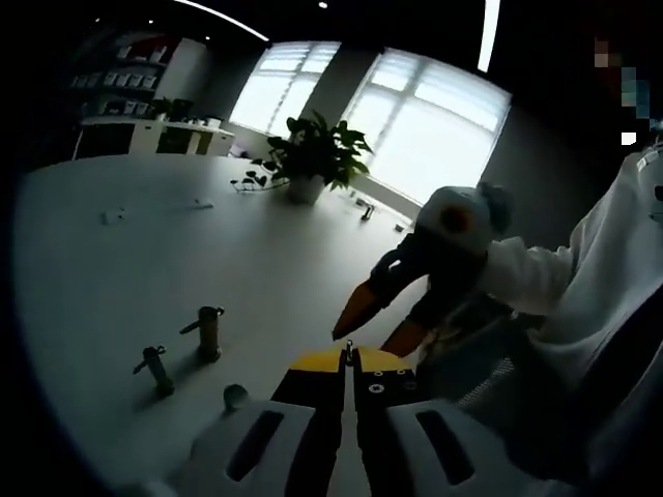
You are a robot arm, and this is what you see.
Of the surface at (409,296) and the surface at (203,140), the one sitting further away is the surface at (203,140).
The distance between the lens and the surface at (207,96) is 3.32 metres.
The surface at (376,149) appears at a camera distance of 2.39 metres.
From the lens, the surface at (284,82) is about 2.67 metres away.
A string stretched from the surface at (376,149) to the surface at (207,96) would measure 4.36 metres.
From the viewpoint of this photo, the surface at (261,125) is 2.96 metres away.
